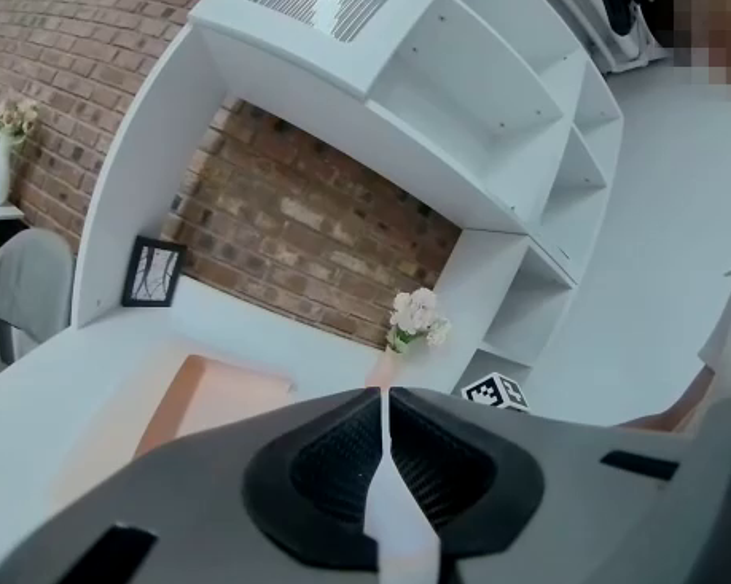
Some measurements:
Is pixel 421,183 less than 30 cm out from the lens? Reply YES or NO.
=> NO
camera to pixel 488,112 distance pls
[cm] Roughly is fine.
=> approximately 52 cm
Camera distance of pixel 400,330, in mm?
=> approximately 538 mm
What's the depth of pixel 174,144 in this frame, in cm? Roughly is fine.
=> approximately 35 cm
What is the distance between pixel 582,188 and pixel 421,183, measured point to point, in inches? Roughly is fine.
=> approximately 23 in
